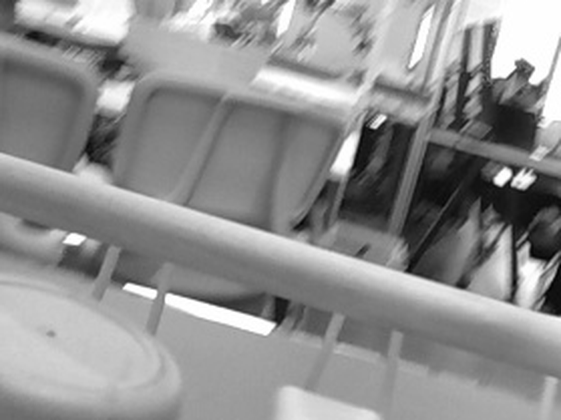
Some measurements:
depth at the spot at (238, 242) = 0.2 m.
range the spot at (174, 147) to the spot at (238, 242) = 1.3 m.
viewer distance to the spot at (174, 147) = 1.4 m.
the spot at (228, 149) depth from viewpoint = 1.5 m.
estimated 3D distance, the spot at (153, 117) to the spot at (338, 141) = 0.3 m.
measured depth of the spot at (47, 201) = 0.2 m.
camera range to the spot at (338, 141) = 1.5 m.
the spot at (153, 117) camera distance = 1.4 m.
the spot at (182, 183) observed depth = 1.5 m.
